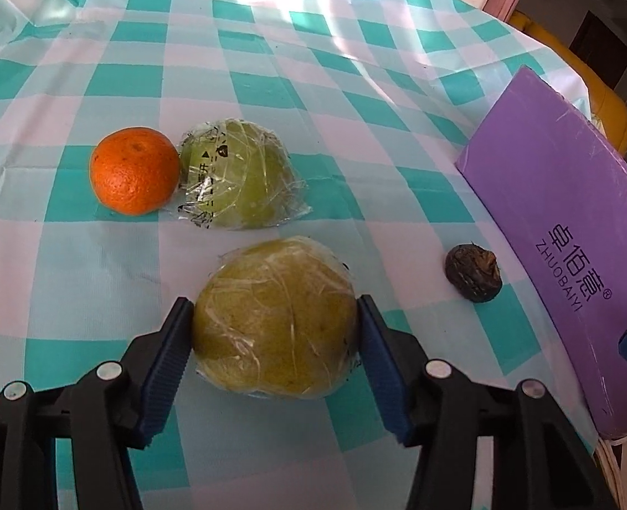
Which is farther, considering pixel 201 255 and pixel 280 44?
pixel 280 44

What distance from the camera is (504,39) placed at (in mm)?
426

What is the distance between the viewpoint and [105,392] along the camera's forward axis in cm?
6.6

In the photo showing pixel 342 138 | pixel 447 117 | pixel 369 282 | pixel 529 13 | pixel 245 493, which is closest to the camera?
pixel 245 493

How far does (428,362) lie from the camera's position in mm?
86

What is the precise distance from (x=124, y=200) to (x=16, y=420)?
0.099 m

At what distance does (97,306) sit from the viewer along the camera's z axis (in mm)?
112

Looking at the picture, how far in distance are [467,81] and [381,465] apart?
51.1 centimetres

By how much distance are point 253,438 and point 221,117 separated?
0.634ft

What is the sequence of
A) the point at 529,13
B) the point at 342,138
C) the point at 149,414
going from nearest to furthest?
the point at 149,414 → the point at 342,138 → the point at 529,13

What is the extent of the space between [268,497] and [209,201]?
12.2cm

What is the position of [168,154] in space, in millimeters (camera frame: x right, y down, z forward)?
(-62, -42, 133)

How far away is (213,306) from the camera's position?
10.5 centimetres

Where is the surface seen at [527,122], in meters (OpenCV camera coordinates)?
(0.176, -0.099, 0.221)

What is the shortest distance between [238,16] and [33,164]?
0.356 meters

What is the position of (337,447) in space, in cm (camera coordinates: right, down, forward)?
(1.1, 7.5, 11.8)

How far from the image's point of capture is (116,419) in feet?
0.204

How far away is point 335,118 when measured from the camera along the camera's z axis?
266 millimetres

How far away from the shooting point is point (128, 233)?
0.136 meters

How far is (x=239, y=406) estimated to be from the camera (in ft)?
0.377

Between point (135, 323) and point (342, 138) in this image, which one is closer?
point (135, 323)

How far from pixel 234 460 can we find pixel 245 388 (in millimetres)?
30

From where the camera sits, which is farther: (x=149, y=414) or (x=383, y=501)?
(x=383, y=501)
